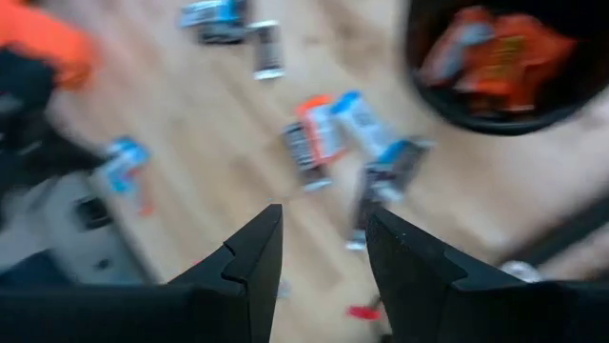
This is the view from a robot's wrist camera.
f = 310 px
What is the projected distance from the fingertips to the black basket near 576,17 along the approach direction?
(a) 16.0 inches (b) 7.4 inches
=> (b) 7.4 inches
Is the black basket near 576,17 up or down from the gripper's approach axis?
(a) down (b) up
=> (b) up
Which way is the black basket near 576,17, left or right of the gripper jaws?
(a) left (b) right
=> (b) right
